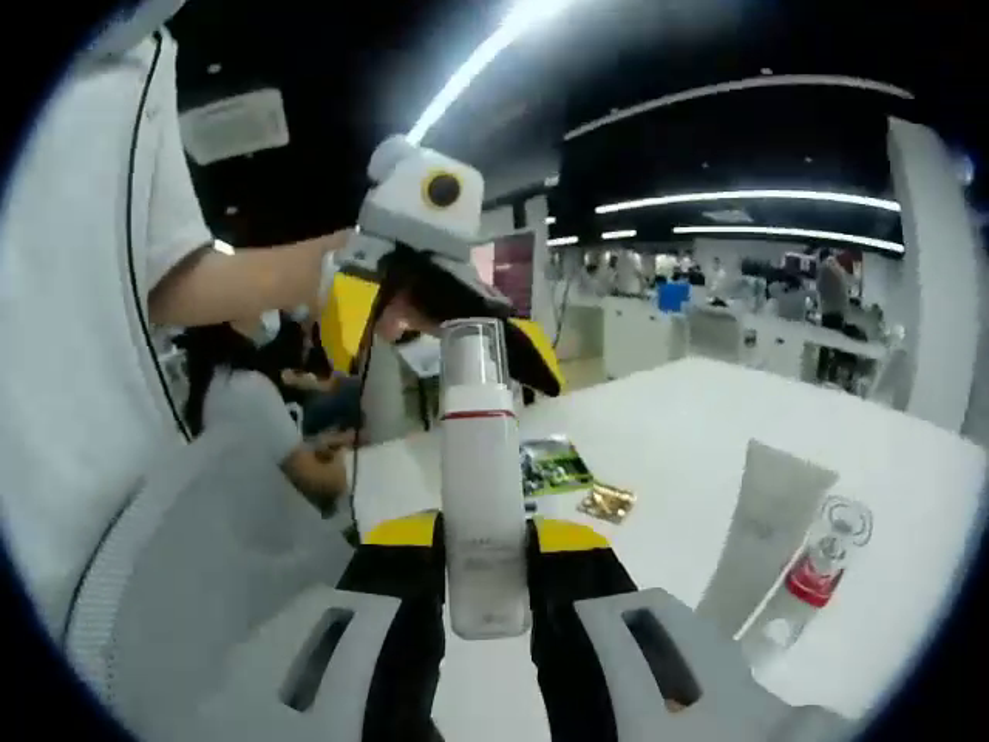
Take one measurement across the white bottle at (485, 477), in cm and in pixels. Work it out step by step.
Real size ≈ 2.6 cm
Edge pixels: (442, 480), (522, 475)
Size in pixels = √((522 - 442)² + (480 - 475)²) = 80 px
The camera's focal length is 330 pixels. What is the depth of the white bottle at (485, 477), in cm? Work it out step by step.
Distance from the camera = focal length · real size / size in pixels = 330 · 2.6 / 80 = 10.7 cm
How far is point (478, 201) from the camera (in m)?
0.200
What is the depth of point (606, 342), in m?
3.043
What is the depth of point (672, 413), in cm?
61.4
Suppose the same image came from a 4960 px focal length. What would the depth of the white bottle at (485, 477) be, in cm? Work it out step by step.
Distance from the camera = focal length · real size / size in pixels = 4960 · 2.6 / 80 = 161.2 cm
